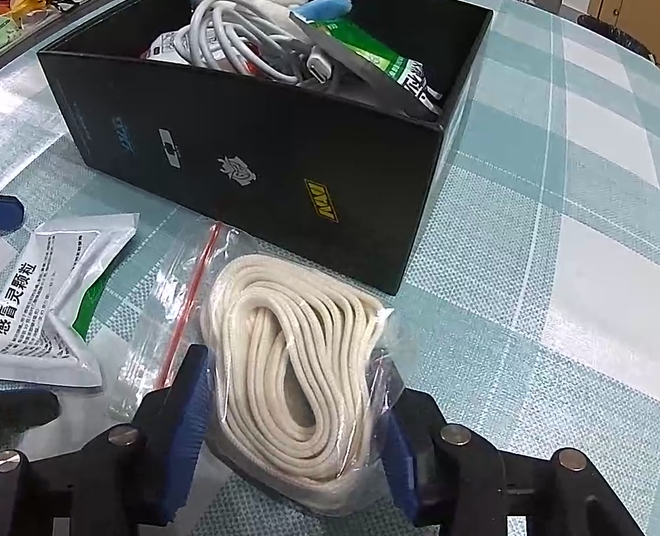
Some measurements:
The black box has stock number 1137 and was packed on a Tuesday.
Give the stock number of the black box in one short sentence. The black box's stock number is 1137.
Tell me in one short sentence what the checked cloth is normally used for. It is normally used to cover and protect a table.
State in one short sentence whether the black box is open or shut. The black box is open at the top.
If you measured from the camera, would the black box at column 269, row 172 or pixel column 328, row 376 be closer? Pixel column 328, row 376
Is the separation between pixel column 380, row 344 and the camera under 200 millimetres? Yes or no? Yes
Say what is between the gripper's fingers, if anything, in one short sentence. The gripper has a coil of flat cream-coloured cord in a clear plastic bag between its fingers.
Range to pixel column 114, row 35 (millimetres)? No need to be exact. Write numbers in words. One hundred sixty-one millimetres
